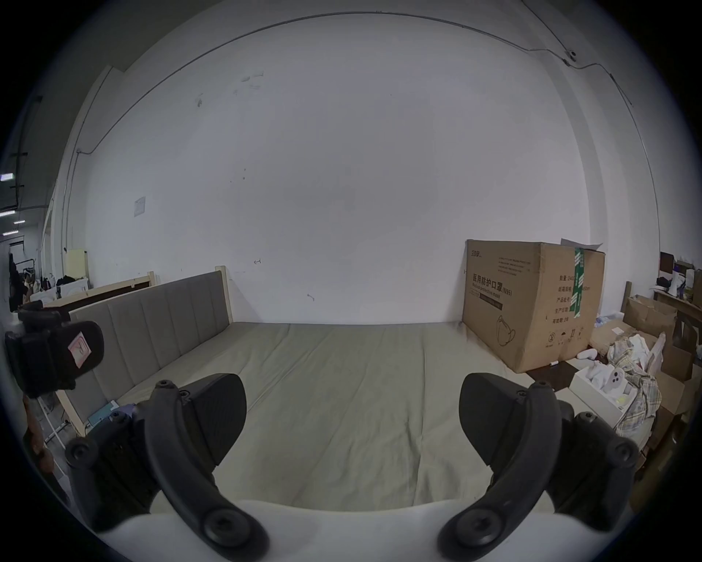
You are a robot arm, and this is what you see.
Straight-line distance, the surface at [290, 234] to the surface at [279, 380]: 79.7 centimetres.
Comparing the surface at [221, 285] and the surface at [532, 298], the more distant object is the surface at [221, 285].
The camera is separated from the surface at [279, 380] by 66.4 centimetres.
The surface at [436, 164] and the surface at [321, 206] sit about 72.1 centimetres from each other.
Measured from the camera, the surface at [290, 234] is 114.8 centimetres away.
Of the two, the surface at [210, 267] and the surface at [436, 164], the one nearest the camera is the surface at [436, 164].
